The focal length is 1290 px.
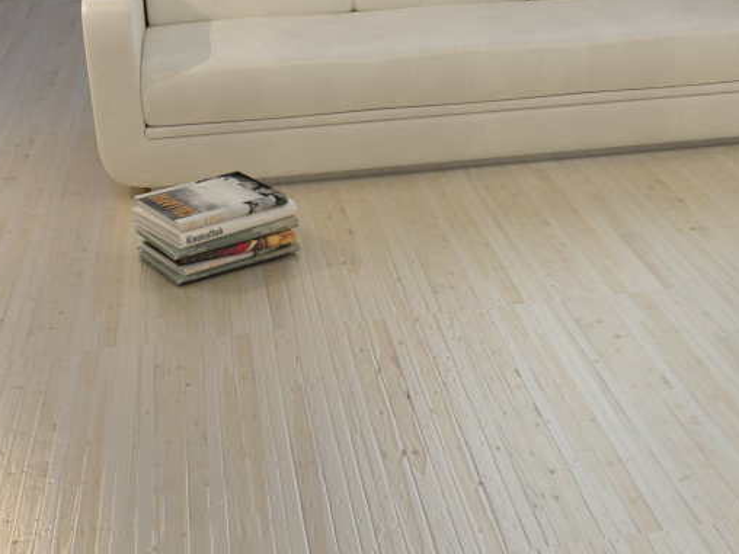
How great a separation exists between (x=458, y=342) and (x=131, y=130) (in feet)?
4.26

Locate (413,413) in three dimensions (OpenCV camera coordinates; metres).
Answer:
(0.09, 0.26, 2.46)

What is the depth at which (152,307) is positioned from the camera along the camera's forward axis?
2.97 metres

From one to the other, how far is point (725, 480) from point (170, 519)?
3.08 feet

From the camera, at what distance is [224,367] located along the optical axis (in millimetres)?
2680

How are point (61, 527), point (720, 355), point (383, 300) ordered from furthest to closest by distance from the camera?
point (383, 300)
point (720, 355)
point (61, 527)

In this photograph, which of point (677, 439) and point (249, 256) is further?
point (249, 256)

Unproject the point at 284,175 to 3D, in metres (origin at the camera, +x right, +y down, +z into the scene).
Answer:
(-0.24, -0.29, 3.67)

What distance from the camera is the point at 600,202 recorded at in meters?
3.45

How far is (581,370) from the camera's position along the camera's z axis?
2585 mm

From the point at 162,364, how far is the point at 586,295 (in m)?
0.95

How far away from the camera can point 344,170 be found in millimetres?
3700

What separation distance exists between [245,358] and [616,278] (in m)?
0.89

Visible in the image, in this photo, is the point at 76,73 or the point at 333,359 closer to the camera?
the point at 333,359

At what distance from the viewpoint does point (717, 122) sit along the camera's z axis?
3790 mm

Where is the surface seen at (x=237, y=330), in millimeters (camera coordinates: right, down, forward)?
(-285, 116, 2835)

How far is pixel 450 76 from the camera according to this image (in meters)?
3.61

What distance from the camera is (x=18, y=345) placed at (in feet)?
9.27

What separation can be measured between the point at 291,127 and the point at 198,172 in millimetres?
289

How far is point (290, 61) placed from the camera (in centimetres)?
355

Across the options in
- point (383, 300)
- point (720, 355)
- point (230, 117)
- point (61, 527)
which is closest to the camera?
point (61, 527)

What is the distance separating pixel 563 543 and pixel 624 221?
142 centimetres

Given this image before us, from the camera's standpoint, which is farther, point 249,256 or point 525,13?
point 525,13
